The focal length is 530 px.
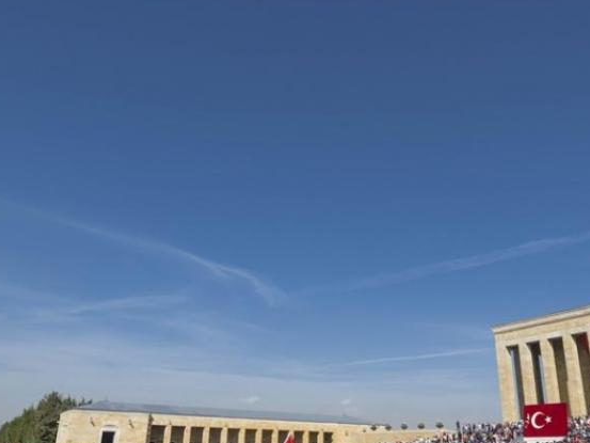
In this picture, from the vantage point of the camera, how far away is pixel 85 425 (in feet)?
166

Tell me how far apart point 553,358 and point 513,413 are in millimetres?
6364

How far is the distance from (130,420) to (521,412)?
37.9 m

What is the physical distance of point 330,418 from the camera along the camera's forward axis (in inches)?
2698

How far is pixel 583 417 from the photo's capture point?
40.0 metres

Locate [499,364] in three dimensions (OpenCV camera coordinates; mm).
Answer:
(20366, 14375, 50631)

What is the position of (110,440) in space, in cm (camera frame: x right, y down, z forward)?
(-1793, 2163, 5091)

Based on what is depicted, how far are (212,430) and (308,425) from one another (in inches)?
450

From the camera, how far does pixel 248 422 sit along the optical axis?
60.7 metres

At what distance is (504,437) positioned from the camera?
3545cm

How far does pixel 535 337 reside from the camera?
48.7 metres

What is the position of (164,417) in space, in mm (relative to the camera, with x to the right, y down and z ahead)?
(-13546, 20883, 54653)

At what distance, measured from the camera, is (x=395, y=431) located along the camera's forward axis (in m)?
51.9

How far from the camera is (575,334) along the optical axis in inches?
1805

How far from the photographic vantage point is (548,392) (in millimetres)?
46520
